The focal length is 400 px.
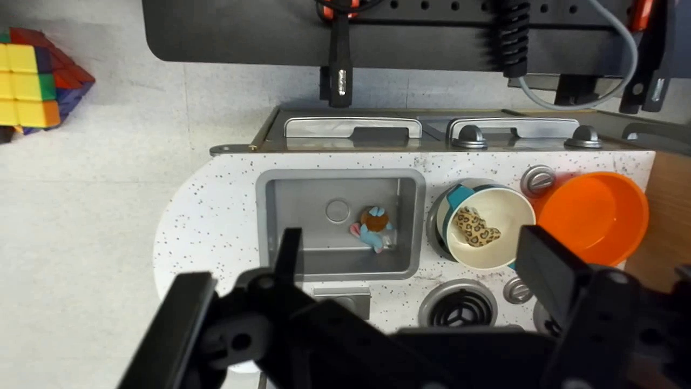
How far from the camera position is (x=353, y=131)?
0.743 m

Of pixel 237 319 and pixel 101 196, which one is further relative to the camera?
pixel 101 196

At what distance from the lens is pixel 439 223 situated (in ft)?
1.884

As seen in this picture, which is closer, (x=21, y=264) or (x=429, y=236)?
(x=429, y=236)

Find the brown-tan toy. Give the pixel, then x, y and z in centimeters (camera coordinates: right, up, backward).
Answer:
(475, 227), at (18.7, -4.7, -57.1)

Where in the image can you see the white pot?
(515, 237)

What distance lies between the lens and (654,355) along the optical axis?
0.377 ft

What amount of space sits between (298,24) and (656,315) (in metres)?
0.327

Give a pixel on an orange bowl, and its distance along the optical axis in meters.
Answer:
(599, 216), 0.580 meters

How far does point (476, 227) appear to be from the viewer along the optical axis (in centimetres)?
57.1

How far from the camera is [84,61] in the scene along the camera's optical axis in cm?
108.7

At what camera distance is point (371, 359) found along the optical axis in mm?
78

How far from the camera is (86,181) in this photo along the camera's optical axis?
3.931 ft

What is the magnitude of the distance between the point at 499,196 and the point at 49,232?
133.8 cm

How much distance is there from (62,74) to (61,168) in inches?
12.27

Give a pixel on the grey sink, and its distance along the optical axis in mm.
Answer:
[339,173], 592 mm

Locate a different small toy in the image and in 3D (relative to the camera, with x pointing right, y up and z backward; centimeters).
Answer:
(373,230), at (4.7, -5.9, -66.2)

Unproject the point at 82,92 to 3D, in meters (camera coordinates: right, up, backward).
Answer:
(-0.721, 0.282, -1.088)

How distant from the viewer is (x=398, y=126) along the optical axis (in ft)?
2.399

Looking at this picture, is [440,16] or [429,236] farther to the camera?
[429,236]

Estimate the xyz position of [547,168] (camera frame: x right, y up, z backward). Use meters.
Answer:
(0.306, 0.040, -0.601)

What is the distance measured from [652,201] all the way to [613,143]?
0.357 feet
